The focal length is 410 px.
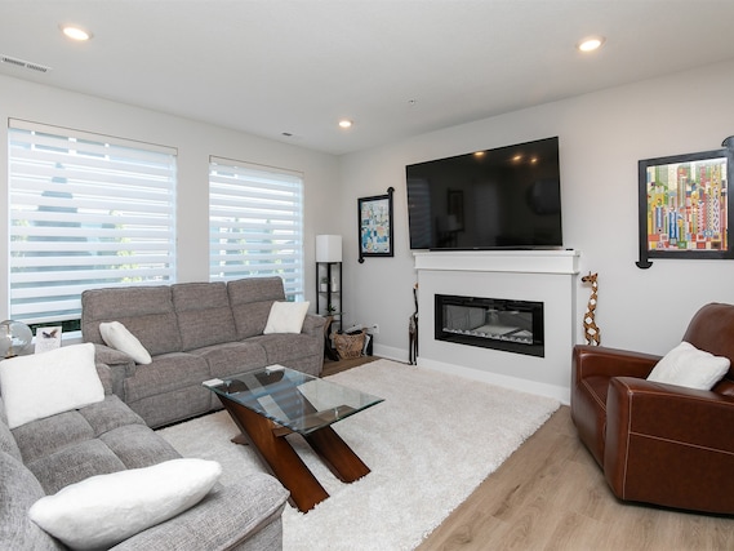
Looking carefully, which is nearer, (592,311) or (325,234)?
(592,311)

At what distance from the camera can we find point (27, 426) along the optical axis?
6.62ft

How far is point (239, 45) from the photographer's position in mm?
2626

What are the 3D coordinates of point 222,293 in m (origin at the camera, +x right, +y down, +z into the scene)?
(-1.42, 0.18, 4.08)

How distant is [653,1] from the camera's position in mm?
2169

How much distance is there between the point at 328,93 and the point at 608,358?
287 cm

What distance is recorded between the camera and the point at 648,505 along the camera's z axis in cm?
206

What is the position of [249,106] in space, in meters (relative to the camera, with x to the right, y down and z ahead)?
(-1.05, -1.51, 3.71)

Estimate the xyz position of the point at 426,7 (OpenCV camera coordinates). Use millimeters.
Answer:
(320, -1441, 2222)

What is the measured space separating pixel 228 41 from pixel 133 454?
7.73 ft

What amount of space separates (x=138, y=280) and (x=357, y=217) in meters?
2.62

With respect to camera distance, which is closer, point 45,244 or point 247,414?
point 247,414

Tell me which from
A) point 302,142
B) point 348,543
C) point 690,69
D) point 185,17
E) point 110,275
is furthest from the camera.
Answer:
point 302,142

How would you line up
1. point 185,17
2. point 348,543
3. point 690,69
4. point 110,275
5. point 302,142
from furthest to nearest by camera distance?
point 302,142, point 110,275, point 690,69, point 185,17, point 348,543

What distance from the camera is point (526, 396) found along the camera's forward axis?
11.8ft

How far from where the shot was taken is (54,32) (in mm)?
2486

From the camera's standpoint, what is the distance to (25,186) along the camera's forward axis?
3199 mm

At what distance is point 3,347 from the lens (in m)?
2.80

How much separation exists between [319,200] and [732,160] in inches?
159

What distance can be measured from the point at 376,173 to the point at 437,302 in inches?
71.2

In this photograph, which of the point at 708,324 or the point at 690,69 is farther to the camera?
the point at 690,69

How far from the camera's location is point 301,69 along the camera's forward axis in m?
2.96

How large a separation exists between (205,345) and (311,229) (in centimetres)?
210
